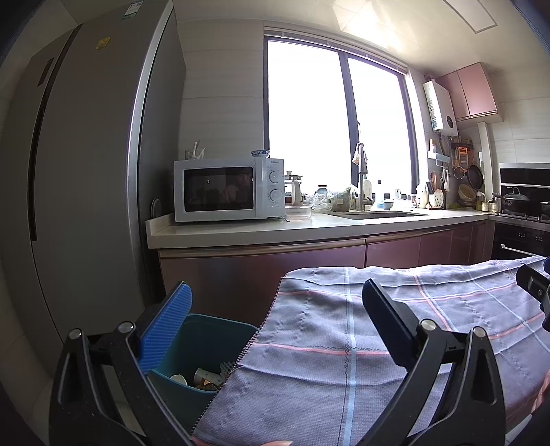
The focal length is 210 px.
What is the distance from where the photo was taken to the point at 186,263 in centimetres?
60.2

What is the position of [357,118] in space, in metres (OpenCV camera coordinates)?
(0.641, -0.828, 1.460)

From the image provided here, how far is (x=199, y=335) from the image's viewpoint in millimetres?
383

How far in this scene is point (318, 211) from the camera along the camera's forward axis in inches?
48.18

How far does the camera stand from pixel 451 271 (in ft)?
1.250

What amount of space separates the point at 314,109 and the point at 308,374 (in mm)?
1551

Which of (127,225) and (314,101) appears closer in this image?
(127,225)

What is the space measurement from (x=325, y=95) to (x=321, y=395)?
1689mm

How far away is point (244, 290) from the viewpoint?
2.142 ft

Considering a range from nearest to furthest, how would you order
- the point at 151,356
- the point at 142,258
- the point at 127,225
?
1. the point at 151,356
2. the point at 127,225
3. the point at 142,258

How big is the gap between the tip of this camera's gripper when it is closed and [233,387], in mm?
147

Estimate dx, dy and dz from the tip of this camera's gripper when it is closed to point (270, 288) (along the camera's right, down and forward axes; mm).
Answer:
(-24, 185, 540)

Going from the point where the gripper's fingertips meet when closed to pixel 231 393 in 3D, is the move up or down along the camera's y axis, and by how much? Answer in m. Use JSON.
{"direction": "down", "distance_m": 0.138}

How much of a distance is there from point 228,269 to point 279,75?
1.389 metres

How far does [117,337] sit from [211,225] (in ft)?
2.434

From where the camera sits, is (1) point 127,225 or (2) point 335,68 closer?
(1) point 127,225

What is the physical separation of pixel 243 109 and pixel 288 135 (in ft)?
1.175

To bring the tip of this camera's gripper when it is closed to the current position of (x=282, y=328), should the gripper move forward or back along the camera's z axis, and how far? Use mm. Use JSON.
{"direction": "forward", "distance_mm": 149}

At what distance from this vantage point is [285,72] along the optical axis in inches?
50.58

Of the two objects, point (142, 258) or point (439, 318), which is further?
point (142, 258)

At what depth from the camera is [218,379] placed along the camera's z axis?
34.4cm

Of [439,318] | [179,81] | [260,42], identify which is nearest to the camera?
[439,318]

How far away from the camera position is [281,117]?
1.321 metres

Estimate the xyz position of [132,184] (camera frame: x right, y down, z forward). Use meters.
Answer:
(-0.413, -0.107, 0.495)

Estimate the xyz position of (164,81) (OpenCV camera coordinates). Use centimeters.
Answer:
(-47.3, -58.8, 64.7)

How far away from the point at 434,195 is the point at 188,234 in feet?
6.041

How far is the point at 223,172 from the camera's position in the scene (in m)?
0.792
